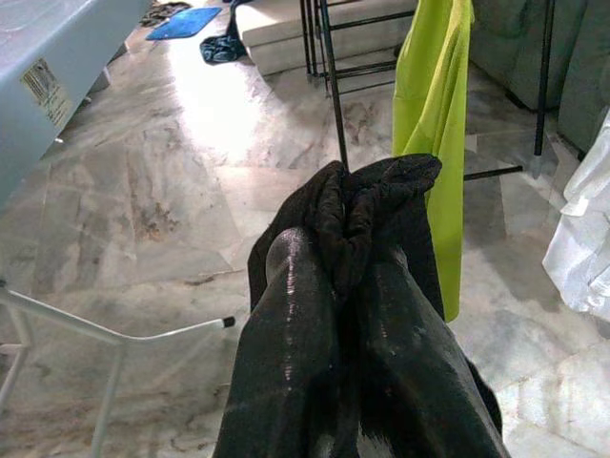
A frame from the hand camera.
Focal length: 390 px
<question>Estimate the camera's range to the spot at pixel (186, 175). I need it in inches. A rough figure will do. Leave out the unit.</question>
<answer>51</answer>
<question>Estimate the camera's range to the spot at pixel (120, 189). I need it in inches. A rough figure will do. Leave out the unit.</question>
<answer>51</answer>
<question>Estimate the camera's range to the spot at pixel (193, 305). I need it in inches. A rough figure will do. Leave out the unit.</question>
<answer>37</answer>
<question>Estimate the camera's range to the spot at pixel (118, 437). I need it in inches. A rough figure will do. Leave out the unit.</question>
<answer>30</answer>
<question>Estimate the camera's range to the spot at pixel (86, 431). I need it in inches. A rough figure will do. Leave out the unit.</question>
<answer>31</answer>
